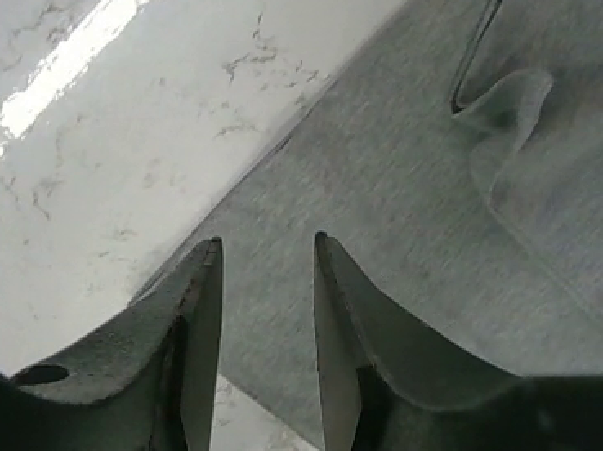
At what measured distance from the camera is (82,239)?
0.992 feet

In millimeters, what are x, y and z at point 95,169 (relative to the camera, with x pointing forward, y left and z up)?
(289, 95, 26)

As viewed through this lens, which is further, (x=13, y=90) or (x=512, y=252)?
(x=512, y=252)

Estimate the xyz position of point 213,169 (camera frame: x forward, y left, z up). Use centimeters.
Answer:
(29.5, 4.1, 2.6)

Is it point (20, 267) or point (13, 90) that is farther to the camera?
point (20, 267)

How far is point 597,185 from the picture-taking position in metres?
0.315

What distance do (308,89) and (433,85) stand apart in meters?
0.057

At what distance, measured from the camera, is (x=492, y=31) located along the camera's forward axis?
278 millimetres

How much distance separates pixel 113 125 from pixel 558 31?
0.665ft

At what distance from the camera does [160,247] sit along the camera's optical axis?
1.009 ft

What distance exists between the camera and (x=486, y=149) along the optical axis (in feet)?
0.917

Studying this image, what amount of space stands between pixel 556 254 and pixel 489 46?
112 mm

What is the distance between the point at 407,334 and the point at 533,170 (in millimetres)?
218

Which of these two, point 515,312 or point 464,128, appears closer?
point 464,128

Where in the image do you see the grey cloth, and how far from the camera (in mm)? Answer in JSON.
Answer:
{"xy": [590, 139], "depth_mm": 283}

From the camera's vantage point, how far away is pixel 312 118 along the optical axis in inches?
11.23

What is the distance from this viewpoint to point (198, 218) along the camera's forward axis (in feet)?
0.996

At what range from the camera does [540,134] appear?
10.70 inches
